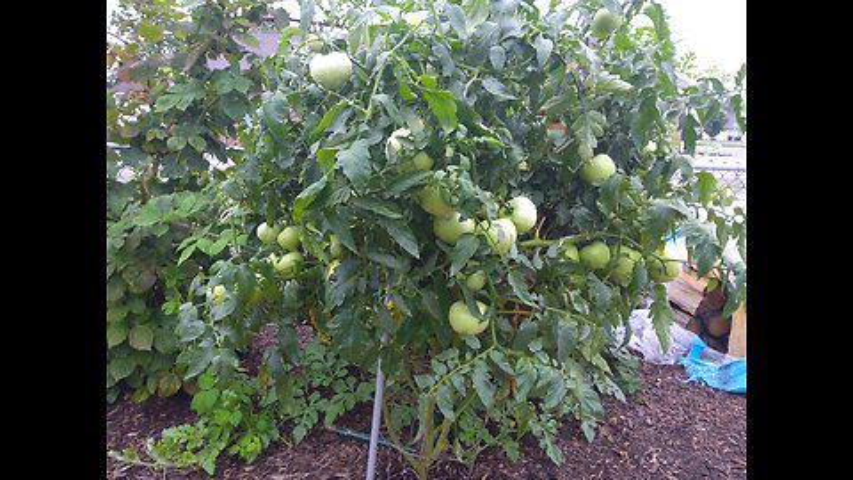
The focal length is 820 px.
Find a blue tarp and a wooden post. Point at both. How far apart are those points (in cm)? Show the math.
Blue tarp: pixel (715, 370), depth ≈ 208.4 cm
Wooden post: pixel (738, 333), depth ≈ 222.9 cm
Difference across the image ≈ 13.8 cm
Depth difference = 222.9 - 208.4 = 14.5 cm
Straight-line distance = √(difference across the image² + depth difference²) = √(13.8² + 14.5²) = 20.0 cm
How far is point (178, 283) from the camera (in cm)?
175.8
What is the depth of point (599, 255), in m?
1.217
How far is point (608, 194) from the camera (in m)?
1.168
